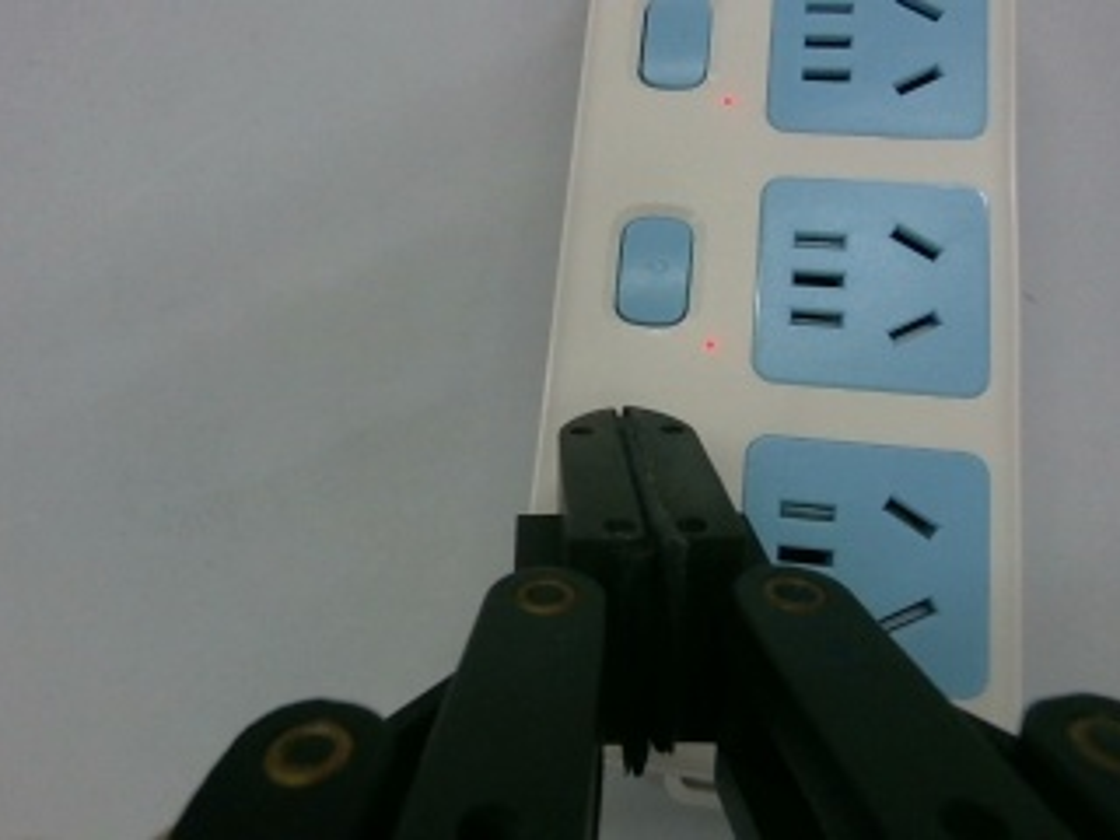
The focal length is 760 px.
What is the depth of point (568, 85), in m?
0.16
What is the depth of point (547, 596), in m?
0.07
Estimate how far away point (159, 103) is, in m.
0.17
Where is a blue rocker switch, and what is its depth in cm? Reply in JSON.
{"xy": [656, 267], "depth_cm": 12.1}
